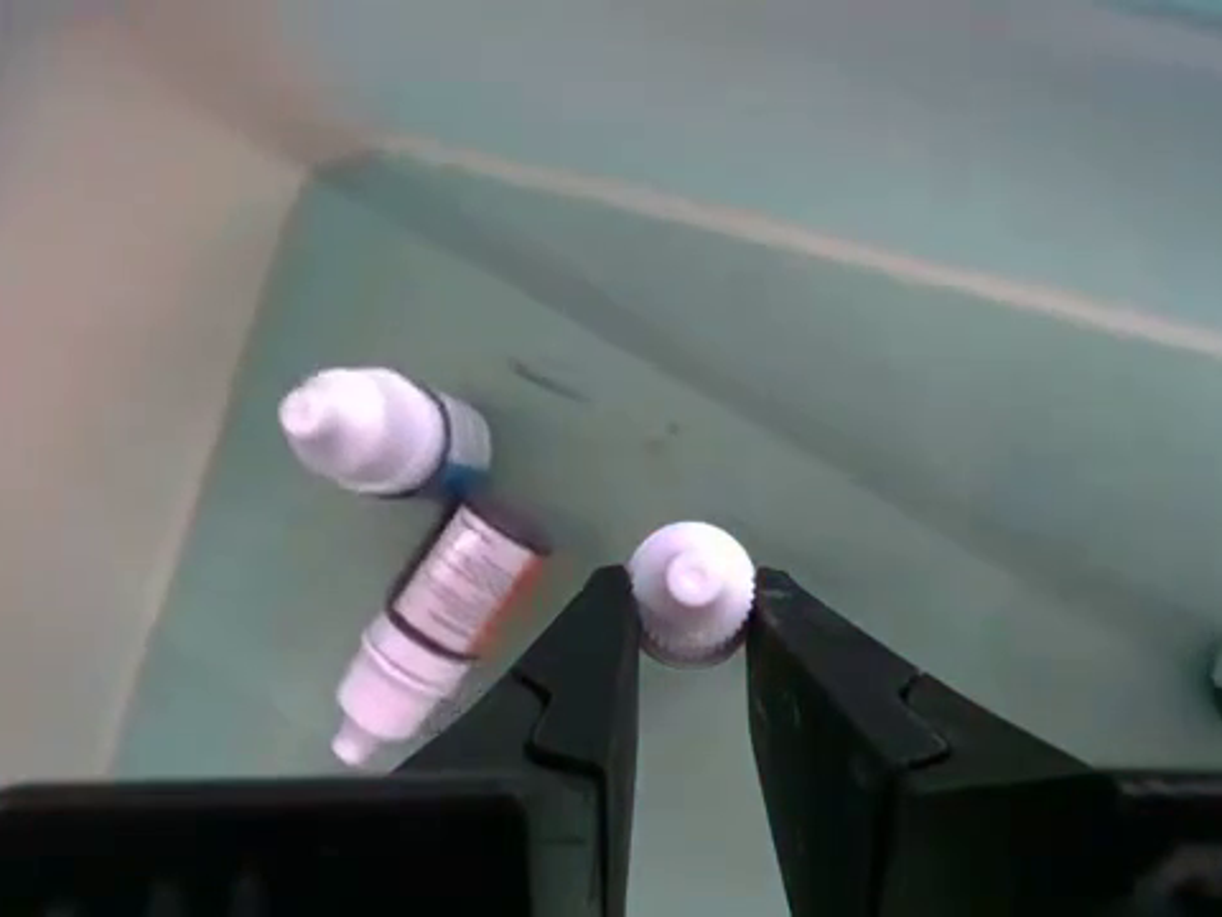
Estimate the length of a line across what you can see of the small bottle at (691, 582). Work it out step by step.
Real size ≈ 1.7 cm
Opposite edges: (691, 523), (691, 666)
Size in the image = 666 - 523 = 143 px
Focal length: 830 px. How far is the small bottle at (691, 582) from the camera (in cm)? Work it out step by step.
Distance = focal length × real size / size in the image = 830 × 1.7 / 143 = 9.9 cm
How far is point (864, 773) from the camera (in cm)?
6.3
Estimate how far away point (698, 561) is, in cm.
9.3
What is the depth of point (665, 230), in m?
0.150
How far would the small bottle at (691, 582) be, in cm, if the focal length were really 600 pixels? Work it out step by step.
Distance = focal length × real size / size in the image = 600 × 1.7 / 143 = 7.1 cm
